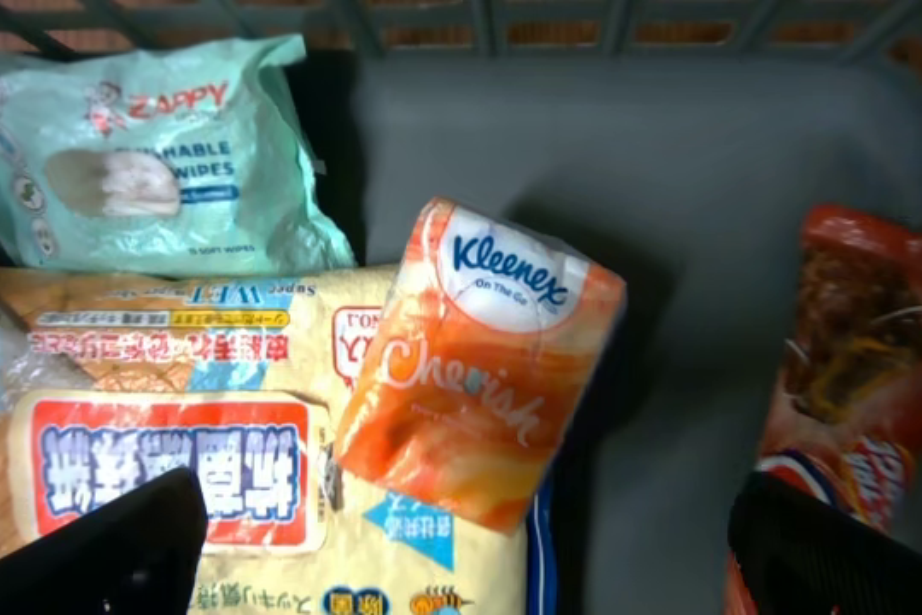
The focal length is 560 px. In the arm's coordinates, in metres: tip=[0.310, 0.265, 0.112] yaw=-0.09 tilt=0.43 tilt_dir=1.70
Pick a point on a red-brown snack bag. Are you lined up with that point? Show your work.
Red-brown snack bag: pixel (902, 291)
Spot straight below the gripper: (478, 438)
Gap right in the image: about 0.115 m
Gap up in the image: about 0.037 m
Image right, in the arm's axes = (cos(yaw), sin(yaw)) = (cos(-0.09), sin(-0.09)) = (0.996, -0.090)
Image up, in the arm's axes = (-sin(yaw), cos(yaw)) = (0.090, 0.996)
Move = gap right * image right + gap up * image up = 0.115 * (0.996, -0.090) + 0.037 * (0.090, 0.996) = (0.118, 0.027) m
Target = tip + move = (0.310, 0.265) + (0.118, 0.027) = (0.428, 0.292) m
Length of the move = sqrt(0.118^2 + 0.027^2) = 0.121 m
Lined up (within 0.02 m)? 0.121 >= 0.02, so no
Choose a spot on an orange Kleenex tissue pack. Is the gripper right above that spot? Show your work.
Orange Kleenex tissue pack: pixel (504, 308)
Spot straight below the gripper: (478, 438)
Gap right in the image: about 0.006 m
Gap up in the image: about 0.033 m
Image right, in the arm's axes = (cos(yaw), sin(yaw)) = (cos(-0.09), sin(-0.09)) = (0.996, -0.090)
Image up, in the arm's axes = (-sin(yaw), cos(yaw)) = (0.090, 0.996)
Move = gap right * image right + gap up * image up = 0.006 * (0.996, -0.090) + 0.033 * (0.090, 0.996) = (0.009, 0.032) m
Target = tip + move = (0.310, 0.265) + (0.009, 0.032) = (0.319, 0.297) m
Length of the move = sqrt(0.009^2 + 0.032^2) = 0.033 m
Lined up (within 0.02 m)? 0.033 >= 0.02, so no
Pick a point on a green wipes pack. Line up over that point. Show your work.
Green wipes pack: pixel (137, 151)
Spot straight below the gripper: (478, 438)
Gap right in the image: about -0.103 m
Gap up in the image: about 0.076 m
Image right, in the arm's axes = (cos(yaw), sin(yaw)) = (cos(-0.09), sin(-0.09)) = (0.996, -0.090)
Image up, in the arm's axes = (-sin(yaw), cos(yaw)) = (0.090, 0.996)
Move = gap right * image right + gap up * image up = -0.103 * (0.996, -0.090) + 0.076 * (0.090, 0.996) = (-0.096, 0.085) m
Target = tip + move = (0.310, 0.265) + (-0.096, 0.085) = (0.214, 0.350) m
Length of the move = sqrt((-0.096)^2 + 0.085^2) = 0.128 m
Lined up already (within 0.02 m)? 0.128 >= 0.02, so no
